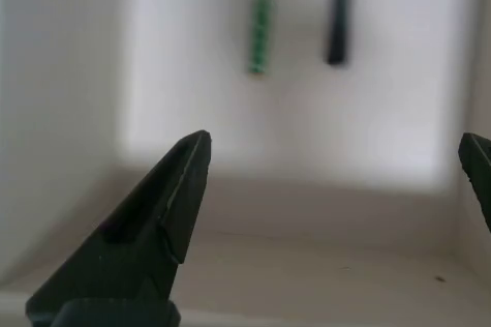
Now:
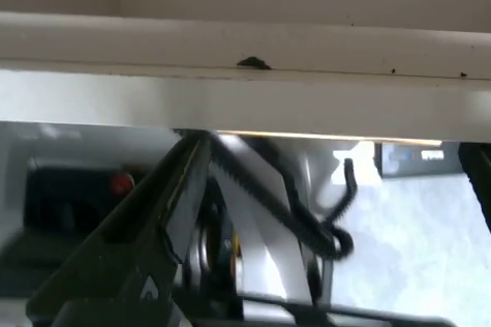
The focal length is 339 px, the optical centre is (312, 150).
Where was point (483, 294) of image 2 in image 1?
out of view
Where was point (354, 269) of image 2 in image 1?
out of view
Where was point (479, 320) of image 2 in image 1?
out of view
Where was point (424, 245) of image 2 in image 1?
out of view
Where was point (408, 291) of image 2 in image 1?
out of view
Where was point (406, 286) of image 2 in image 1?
out of view
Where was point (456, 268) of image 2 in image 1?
out of view
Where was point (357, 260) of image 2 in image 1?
out of view
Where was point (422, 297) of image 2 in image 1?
out of view
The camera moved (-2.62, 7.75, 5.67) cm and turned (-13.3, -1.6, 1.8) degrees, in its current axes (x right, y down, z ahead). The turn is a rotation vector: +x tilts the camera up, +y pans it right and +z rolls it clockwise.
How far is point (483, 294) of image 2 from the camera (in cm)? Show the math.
Same point in image 1: out of view, so can't triangulate
Depth: about 87.4 cm
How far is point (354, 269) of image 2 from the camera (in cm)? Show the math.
Same point in image 1: out of view, so can't triangulate
Depth: about 84.6 cm
